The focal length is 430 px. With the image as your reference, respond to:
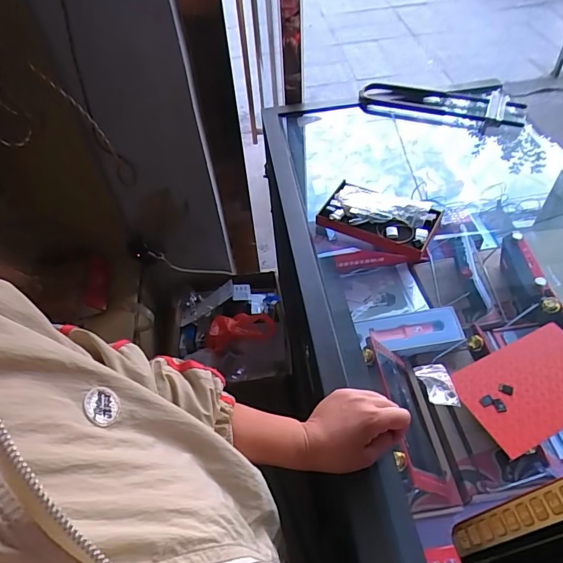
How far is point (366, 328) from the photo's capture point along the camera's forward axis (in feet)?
2.68

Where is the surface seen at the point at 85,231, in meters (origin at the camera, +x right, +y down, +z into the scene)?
(-0.484, -0.123, 1.049)

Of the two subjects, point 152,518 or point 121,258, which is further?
point 121,258

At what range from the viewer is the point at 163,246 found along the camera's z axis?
1.15m

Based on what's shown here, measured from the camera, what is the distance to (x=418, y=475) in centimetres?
57.9

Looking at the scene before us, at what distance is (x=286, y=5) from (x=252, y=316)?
1.08 m

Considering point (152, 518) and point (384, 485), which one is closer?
point (152, 518)

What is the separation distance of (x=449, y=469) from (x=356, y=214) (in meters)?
0.43

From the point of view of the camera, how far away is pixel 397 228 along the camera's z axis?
0.68 m

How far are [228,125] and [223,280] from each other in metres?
0.46

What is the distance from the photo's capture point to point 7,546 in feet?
0.49

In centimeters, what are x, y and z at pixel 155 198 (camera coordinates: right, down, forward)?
(-31.5, -20.8, 106.8)

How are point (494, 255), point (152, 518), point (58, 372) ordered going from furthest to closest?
point (494, 255), point (58, 372), point (152, 518)

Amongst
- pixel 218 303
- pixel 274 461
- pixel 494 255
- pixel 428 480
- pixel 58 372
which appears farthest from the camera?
pixel 218 303

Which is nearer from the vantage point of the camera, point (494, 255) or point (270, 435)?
point (270, 435)

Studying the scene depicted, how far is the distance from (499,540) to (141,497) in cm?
32.5

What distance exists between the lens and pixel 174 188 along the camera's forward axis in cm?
108.5

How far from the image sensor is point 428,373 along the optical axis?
525 millimetres

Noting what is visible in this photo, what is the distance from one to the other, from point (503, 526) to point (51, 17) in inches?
38.50

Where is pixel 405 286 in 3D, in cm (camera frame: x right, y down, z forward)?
(26.0, 1.0, 89.7)

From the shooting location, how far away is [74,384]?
234mm

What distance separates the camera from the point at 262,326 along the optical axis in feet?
4.13

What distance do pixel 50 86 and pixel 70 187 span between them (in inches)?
9.74
